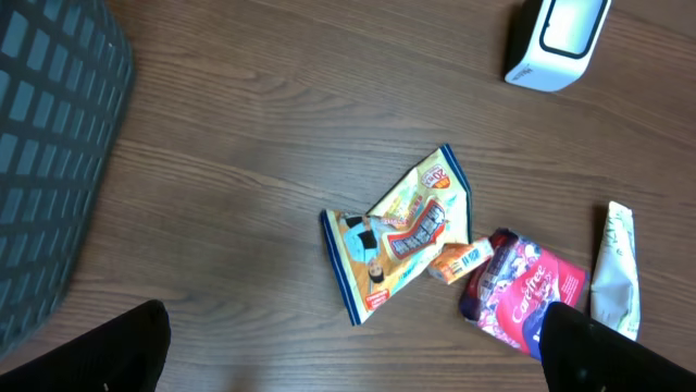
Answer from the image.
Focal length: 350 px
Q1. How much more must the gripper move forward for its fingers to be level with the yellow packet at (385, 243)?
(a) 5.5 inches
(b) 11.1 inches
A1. (b)

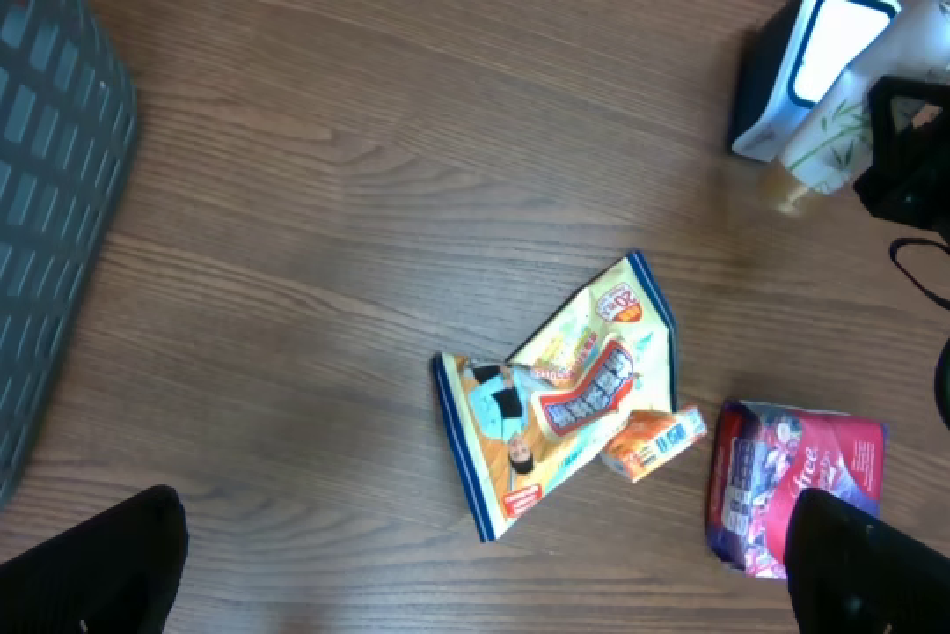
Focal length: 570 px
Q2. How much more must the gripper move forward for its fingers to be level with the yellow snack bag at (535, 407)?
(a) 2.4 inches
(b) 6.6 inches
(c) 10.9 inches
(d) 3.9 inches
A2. (c)

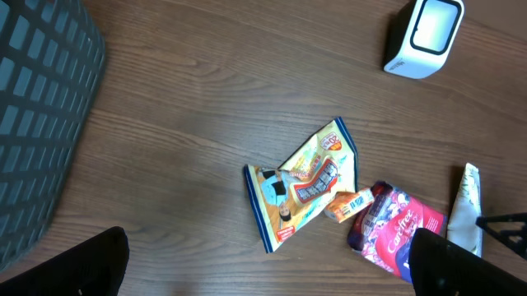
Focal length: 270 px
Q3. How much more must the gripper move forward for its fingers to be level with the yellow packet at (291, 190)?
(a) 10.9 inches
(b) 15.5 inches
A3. (a)

